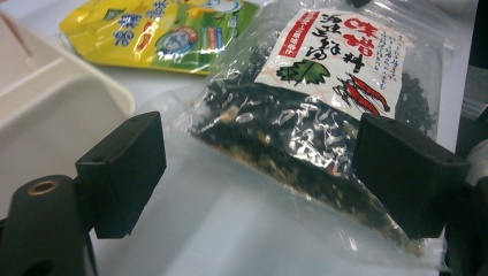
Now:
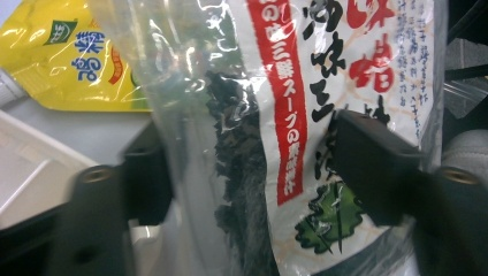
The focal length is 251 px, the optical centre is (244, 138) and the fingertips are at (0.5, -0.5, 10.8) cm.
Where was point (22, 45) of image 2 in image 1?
[82, 22]
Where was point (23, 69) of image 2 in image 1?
[78, 35]
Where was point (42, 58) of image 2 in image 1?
[93, 29]
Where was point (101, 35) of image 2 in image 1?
[140, 16]
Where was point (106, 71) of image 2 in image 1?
[137, 41]
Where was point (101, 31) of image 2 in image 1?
[141, 14]
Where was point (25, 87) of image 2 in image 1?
[76, 46]
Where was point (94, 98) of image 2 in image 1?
[123, 57]
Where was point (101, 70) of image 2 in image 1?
[133, 40]
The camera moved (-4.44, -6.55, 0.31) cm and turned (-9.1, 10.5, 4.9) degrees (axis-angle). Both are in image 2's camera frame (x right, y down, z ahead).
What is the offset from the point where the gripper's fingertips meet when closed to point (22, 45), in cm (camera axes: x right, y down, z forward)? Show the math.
Match in image 1: (82, 22)
Lens distortion: small
Corrected for the turn = (82, 22) rotated by (9.1, -10.5, -4.9) degrees = (-30, -35)
Disparity in y = -35 - 45 = -80 px
Pixels from centre = -35 - 138 = -173 px
Depth = (focal length * move down - pixels from centre * move ahead) / disparity = (251 * (-6.55) - (-173) * 0.31) / (-80) = (-1644.05 - (-53.63)) / (-80) = -1590.42 / (-80) = 19.9 cm
Right of the camera ~ -17.8 cm
Down from the camera ~ -7.5 cm
Offset = (right, down, depth) - fingertips = (-17.8, -7.5, 19.9) - (0.5, -0.5, 10.8) = (-18.3, -7.0, 9.1) cm
Is that point where the fingertips would close? no
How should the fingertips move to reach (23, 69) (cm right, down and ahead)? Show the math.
Match in image 1: (78, 35)
Lens distortion: small
Corrected for the turn = (78, 35) rotated by (9.1, -10.5, -4.9) degrees = (-32, -17)
Disparity in y = -17 - 69 = -86 px
Pixels from centre = -17 - 138 = -155 px
Depth = (focal length * move down - pixels from centre * move ahead) / disparity = (251 * (-6.55) - (-155) * 0.31) / (-86) = (-1644.05 - (-48.05)) / (-86) = -1596 / (-86) = 18.6 cm
Right of the camera ~ -16.6 cm
Down from the camera ~ -5.1 cm
Offset = (right, down, depth) - fingertips = (-16.6, -5.1, 18.6) - (0.5, -0.5, 10.8) = (-17.1, -4.6, 7.8) cm
Is that point where the fingertips would close? no
